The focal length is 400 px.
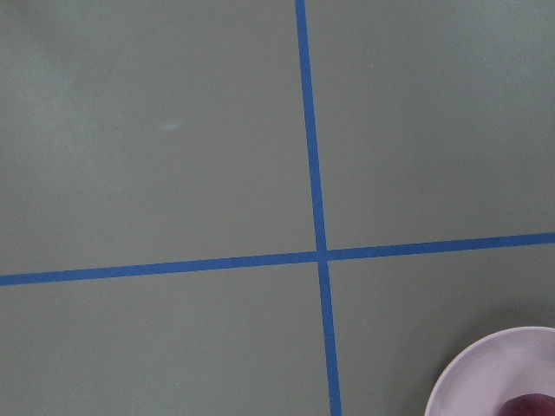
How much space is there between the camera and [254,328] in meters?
0.387

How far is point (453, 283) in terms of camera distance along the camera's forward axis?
0.384 m

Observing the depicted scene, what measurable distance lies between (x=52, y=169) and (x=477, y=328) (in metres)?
0.448

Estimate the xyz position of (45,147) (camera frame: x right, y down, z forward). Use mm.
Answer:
(-240, -64, 415)

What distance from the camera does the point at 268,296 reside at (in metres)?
0.390

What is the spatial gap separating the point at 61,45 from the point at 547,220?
0.526 metres

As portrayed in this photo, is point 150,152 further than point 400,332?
Yes

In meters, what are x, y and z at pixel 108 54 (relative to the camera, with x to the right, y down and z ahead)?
(-0.178, -0.164, 0.423)

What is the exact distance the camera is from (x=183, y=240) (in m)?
0.399

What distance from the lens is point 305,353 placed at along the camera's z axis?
15.07 inches

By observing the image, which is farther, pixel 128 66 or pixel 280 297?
pixel 128 66

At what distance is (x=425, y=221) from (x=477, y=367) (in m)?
0.140

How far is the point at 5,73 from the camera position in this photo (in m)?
0.426

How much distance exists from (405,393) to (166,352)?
0.751 ft

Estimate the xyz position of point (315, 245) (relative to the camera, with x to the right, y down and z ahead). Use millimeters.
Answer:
(37, 35, 393)

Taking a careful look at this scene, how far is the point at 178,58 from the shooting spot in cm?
41.9

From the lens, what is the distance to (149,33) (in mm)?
424

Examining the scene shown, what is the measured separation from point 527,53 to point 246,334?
0.396m

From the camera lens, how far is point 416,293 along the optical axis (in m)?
0.384

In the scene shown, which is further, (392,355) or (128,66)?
(128,66)

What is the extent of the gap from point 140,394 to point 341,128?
0.325 meters
